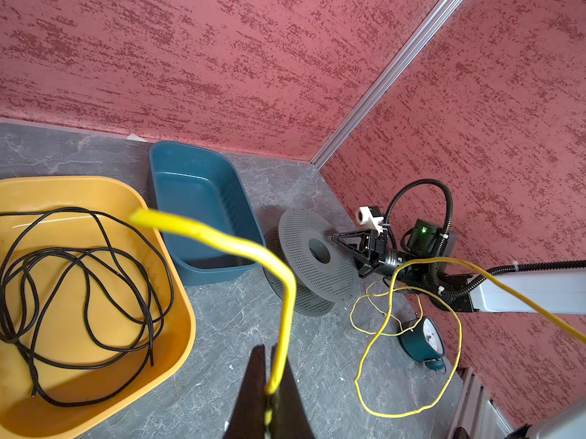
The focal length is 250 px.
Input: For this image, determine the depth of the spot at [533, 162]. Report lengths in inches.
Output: Approx. 24.3 inches.
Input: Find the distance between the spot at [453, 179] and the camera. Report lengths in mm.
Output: Approx. 711 millimeters.
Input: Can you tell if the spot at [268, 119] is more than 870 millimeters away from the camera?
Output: Nope.
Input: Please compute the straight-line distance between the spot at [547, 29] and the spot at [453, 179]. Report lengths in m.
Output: Approx. 0.327 meters.
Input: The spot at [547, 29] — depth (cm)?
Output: Approx. 58.9 centimeters.
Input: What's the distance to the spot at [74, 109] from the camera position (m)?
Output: Approx. 0.385 meters.
